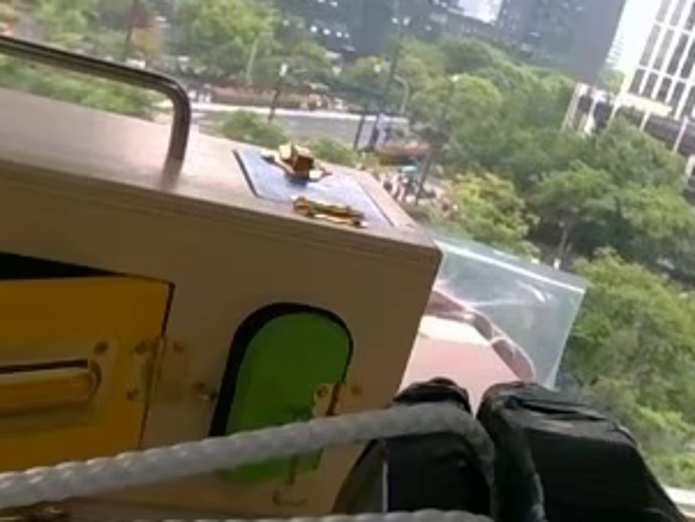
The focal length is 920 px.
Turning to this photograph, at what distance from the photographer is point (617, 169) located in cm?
97.0

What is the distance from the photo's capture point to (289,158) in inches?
18.55

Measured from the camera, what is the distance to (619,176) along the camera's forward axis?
3.197 ft

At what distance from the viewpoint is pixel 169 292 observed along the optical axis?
0.37m

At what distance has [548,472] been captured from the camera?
0.225ft

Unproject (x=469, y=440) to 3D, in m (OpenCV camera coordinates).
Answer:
(0.011, 0.015, 0.078)

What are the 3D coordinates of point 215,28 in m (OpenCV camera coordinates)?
(-0.117, -0.206, 0.831)

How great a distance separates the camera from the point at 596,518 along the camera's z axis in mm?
64

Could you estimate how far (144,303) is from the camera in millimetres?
366

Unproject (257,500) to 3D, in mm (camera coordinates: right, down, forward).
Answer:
(-43, 115, 430)

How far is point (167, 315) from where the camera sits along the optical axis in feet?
1.23

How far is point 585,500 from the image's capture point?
0.215 ft
